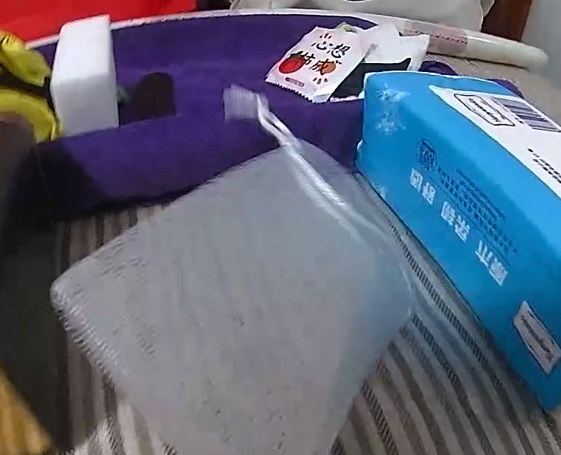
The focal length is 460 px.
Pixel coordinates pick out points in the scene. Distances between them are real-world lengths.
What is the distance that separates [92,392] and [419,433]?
10.6cm

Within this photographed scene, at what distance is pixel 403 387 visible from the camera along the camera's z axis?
0.140 meters

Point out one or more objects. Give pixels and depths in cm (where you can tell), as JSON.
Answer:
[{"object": "white sponge block", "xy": [86, 76], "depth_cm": 20.3}, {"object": "purple towel", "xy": [173, 150], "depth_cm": 19.4}, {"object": "blue tissue pack", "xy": [530, 225], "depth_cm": 12.7}, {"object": "drawstring pouch", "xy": [232, 315]}]

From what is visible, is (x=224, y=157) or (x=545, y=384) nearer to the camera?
(x=545, y=384)

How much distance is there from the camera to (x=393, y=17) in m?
0.431

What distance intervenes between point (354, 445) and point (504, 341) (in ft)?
0.229

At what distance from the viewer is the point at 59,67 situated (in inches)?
8.08

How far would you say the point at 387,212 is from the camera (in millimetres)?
215

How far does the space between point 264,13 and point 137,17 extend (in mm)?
132

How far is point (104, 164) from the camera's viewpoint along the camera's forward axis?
0.608 ft

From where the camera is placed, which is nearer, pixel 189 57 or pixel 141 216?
pixel 141 216

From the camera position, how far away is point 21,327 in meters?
0.102

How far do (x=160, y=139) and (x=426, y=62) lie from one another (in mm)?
198

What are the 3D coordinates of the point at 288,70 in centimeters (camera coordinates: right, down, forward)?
(0.5, -11.2, 31.0)

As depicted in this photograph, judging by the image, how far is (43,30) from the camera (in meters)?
0.381

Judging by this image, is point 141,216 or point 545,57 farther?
point 545,57

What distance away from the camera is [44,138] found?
0.680 feet

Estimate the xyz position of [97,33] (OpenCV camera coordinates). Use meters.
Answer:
(-0.100, -0.117, 0.231)
